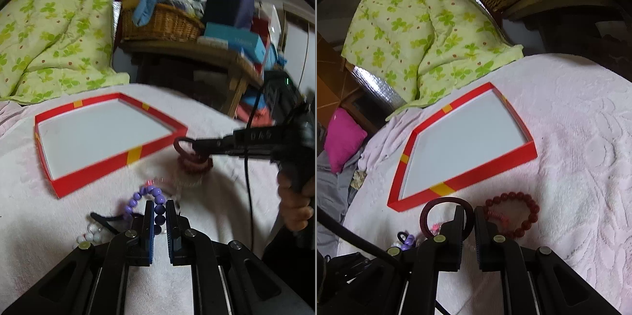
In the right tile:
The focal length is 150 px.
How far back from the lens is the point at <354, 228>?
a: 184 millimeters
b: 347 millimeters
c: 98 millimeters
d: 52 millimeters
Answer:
b: 347 millimeters
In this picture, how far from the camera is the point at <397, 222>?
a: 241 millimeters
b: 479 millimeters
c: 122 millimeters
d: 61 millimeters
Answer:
a: 241 millimeters
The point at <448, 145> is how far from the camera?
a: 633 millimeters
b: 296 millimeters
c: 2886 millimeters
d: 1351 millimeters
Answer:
b: 296 millimeters
